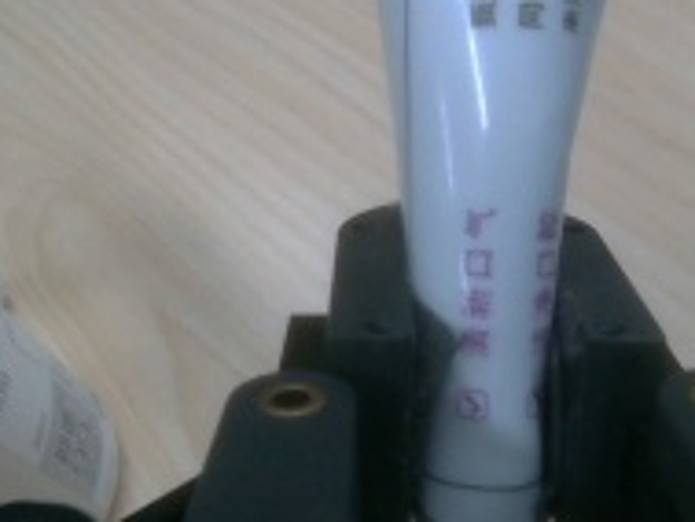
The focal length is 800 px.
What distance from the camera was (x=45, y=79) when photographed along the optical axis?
0.331 meters

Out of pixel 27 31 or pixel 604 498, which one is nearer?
pixel 604 498

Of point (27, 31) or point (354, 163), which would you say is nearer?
point (354, 163)

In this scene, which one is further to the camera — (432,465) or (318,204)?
(318,204)

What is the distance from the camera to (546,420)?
82 millimetres

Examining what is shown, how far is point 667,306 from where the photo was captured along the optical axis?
0.236m

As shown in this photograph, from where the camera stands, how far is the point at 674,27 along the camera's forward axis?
0.289 m

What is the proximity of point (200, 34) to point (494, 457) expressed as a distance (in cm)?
28.2

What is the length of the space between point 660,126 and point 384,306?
224 millimetres

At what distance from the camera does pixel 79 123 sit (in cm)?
31.5

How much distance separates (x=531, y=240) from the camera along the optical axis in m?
0.075

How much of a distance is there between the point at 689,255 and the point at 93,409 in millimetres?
184

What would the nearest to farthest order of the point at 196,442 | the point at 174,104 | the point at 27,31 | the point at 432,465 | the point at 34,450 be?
the point at 432,465 < the point at 34,450 < the point at 196,442 < the point at 174,104 < the point at 27,31

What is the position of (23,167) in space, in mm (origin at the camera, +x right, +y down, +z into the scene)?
(-123, -36, 308)

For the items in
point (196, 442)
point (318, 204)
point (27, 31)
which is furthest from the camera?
point (27, 31)

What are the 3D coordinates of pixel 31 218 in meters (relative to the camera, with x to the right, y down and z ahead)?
(-0.114, -0.016, 0.296)

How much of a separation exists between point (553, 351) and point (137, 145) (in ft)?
0.826

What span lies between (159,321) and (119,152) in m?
0.076

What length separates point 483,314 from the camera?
0.077 meters

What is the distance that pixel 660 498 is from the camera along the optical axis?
0.229 feet

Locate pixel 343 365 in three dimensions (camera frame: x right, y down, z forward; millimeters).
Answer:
(0, 9, 73)

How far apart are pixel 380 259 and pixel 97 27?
296mm

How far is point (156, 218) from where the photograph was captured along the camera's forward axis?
11.25 inches
